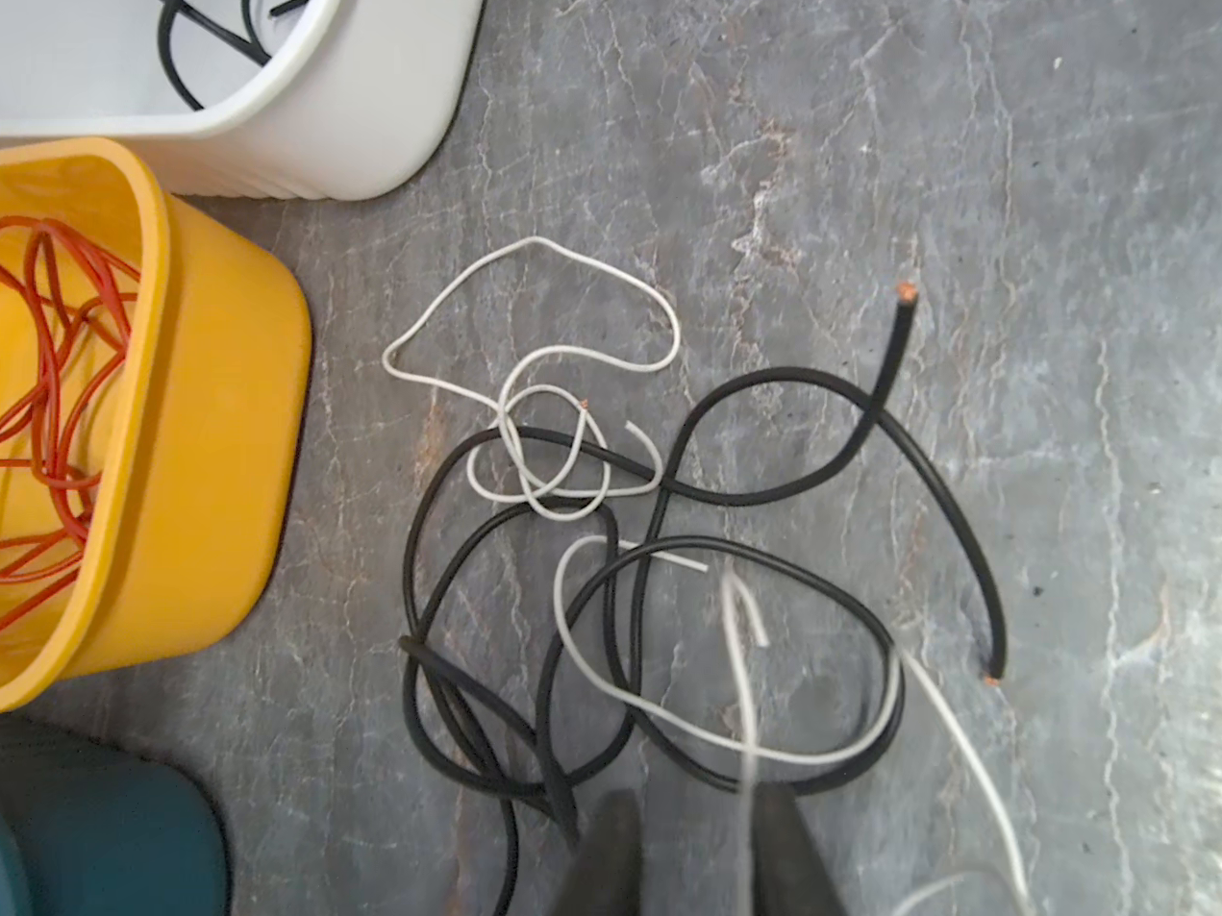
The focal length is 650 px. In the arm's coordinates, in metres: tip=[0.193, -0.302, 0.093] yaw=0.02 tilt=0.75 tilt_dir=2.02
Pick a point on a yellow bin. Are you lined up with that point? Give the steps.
Yellow bin: at (162, 572)
Where the gripper would land if lowered straight down: (792, 729)
Gap right in the image ≈ -0.178 m
Gap up in the image ≈ 0.040 m
Image right, in the arm's axes = (cos(yaw), sin(yaw)) = (cos(0.02), sin(0.02)) = (1.000, 0.020)
Image up, in the arm's axes = (-sin(yaw), cos(yaw)) = (-0.020, 1.000)
Move = gap right × image right + gap up × image up = -0.178 × (1.000, 0.020) + 0.040 × (-0.020, 1.000) = (-0.179, 0.036) m
Target = tip + move = (0.193, -0.302) + (-0.179, 0.036) = (0.014, -0.266) m
Length of the move = √((-0.179)² + 0.036²) = 0.183 m
Lined up (within 0.02 m)? 0.183 ≥ 0.02, so no
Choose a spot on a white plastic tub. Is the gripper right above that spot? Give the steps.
White plastic tub: at (34, 43)
Where the gripper would land if lowered straight down: (792, 729)
Gap right in the image ≈ -0.320 m
Gap up in the image ≈ 0.258 m
Image right, in the arm's axes = (cos(yaw), sin(yaw)) = (cos(0.02), sin(0.02)) = (1.000, 0.020)
Image up, in the arm's axes = (-sin(yaw), cos(yaw)) = (-0.020, 1.000)
Move = gap right × image right + gap up × image up = -0.320 × (1.000, 0.020) + 0.258 × (-0.020, 1.000) = (-0.325, 0.252) m
Target = tip + move = (0.193, -0.302) + (-0.325, 0.252) = (-0.132, -0.050) m
Length of the move = √((-0.325)² + 0.252²) = 0.411 m
Lined up (within 0.02 m)? 0.411 ≥ 0.02, so no
